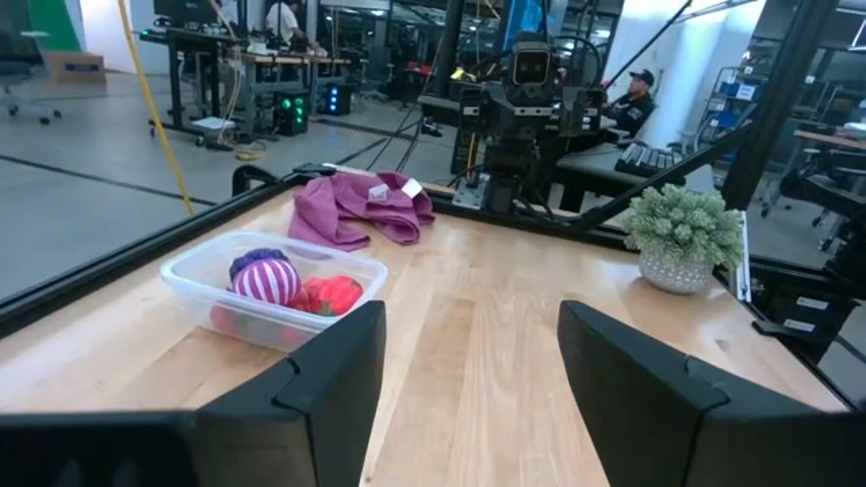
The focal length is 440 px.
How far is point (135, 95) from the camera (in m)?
5.365
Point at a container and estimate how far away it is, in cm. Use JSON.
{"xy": [278, 326], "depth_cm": 34.5}
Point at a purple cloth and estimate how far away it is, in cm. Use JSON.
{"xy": [332, 202], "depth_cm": 67.1}
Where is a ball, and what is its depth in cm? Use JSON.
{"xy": [265, 282], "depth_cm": 35.7}
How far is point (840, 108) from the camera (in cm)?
391.9
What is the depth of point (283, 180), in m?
0.738
